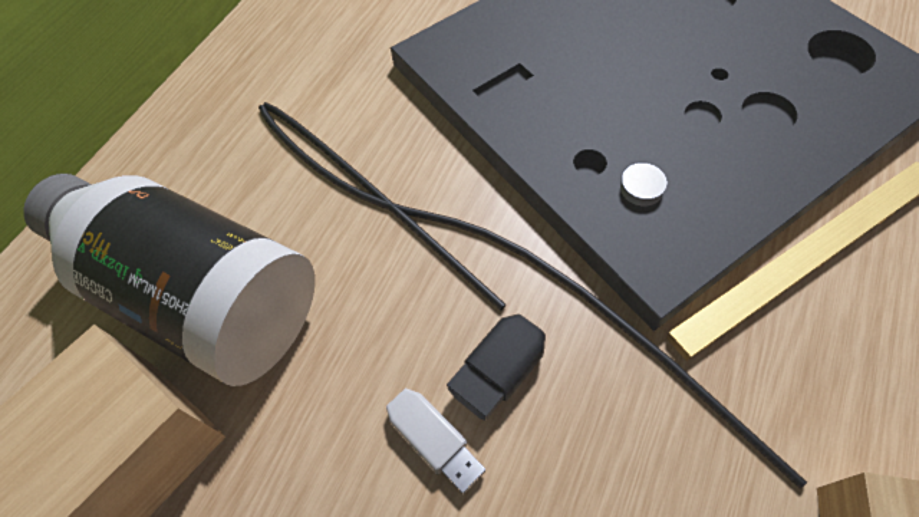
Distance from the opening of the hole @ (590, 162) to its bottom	0.8 centimeters
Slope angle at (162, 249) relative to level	3 degrees
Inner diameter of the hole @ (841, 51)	3.3 centimeters
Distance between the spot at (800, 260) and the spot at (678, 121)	8.6 centimeters
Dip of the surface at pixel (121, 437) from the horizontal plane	0 degrees
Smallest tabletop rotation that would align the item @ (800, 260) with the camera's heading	62 degrees
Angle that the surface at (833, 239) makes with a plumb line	90 degrees
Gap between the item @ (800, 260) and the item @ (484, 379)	5.1 centimeters
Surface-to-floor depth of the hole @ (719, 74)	0.7 centimeters
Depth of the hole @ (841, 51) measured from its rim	1.2 centimeters
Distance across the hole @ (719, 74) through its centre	0.9 centimeters
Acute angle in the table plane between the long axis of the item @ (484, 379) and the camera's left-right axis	50 degrees
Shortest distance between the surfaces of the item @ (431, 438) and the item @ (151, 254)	5.3 centimeters
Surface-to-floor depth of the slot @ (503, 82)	0.4 centimeters
